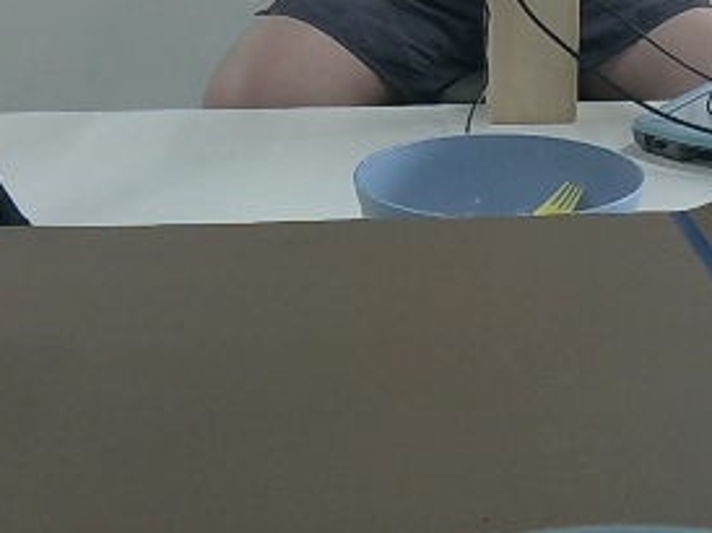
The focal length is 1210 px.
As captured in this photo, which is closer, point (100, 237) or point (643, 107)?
point (100, 237)

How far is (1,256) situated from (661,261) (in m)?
0.355

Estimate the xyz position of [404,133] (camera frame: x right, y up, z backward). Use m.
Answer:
(0.051, 0.139, -1.272)

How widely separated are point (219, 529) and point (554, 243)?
30.7 centimetres

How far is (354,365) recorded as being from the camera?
535 millimetres

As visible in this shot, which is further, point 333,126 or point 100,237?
point 333,126

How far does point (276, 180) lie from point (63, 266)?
19.08 inches

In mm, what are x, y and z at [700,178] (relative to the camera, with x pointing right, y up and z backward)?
(316, 82, -1083)

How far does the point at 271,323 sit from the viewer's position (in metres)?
0.581

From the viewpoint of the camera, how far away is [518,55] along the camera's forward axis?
4.182 feet

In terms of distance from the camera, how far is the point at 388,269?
25.30 inches

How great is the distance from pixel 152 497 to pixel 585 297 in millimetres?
248

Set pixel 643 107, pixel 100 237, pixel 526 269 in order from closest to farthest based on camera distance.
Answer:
pixel 526 269 → pixel 100 237 → pixel 643 107

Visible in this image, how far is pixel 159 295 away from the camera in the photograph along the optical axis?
621mm

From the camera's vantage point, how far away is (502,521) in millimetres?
416

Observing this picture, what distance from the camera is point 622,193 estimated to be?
80.9 centimetres

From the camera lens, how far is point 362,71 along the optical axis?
4.847 ft

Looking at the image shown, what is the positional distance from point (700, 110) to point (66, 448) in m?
0.886

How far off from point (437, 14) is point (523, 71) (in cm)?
28.0

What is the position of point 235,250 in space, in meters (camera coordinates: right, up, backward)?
(-0.065, 0.009, -0.676)

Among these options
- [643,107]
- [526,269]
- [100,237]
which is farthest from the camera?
[643,107]

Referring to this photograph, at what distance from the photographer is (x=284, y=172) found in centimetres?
115.7
